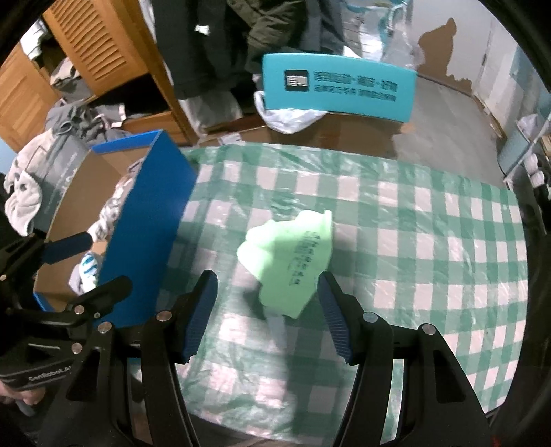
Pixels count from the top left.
camera-to-point at (141, 216) distance (cm)	21.8
nearer the camera, the point at (139, 192) or the point at (419, 118)	point at (139, 192)
the point at (250, 290) distance from viewpoint (cm)	24.6
nearer the camera, the point at (119, 201) or the point at (446, 261)	point at (446, 261)
